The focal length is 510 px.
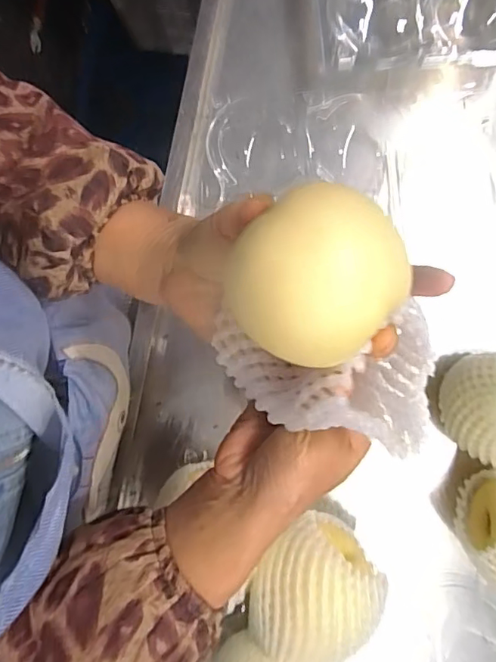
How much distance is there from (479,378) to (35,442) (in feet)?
1.07

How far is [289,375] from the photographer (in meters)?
0.25

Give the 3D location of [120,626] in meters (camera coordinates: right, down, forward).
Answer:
(-0.060, 0.130, 0.282)

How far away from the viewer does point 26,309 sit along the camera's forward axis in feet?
0.92

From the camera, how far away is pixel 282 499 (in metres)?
0.28

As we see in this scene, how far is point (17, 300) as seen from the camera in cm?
27.6

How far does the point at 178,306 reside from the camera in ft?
0.93

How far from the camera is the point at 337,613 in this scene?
0.40 meters

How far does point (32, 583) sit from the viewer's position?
0.27 metres

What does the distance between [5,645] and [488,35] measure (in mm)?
569

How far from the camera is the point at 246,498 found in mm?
292

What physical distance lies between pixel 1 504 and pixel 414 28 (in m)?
0.49

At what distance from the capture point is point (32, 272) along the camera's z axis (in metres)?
0.29

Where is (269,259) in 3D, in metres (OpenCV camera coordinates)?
(0.008, -0.031, 0.193)

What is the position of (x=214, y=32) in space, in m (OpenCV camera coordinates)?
(-0.035, -0.308, 0.460)
